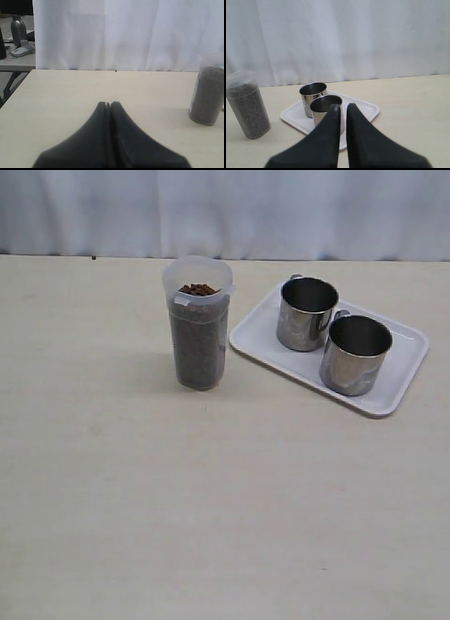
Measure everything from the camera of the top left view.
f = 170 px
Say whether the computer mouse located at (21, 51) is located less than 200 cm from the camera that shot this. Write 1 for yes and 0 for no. 1
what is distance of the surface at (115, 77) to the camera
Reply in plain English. Estimated at 63.8 cm.
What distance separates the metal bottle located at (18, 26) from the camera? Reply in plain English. Estimated at 90.4 cm.
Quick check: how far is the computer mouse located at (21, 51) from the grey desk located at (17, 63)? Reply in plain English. Around 9.8 cm.
